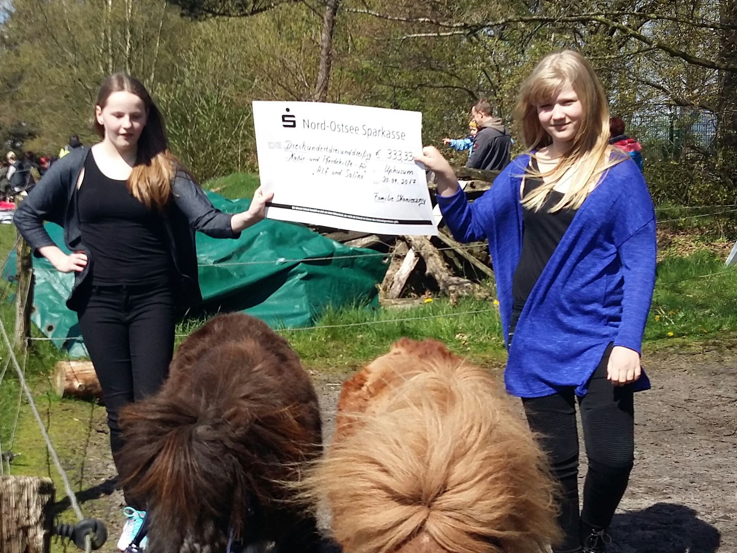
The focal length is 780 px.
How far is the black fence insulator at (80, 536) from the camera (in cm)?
210.2
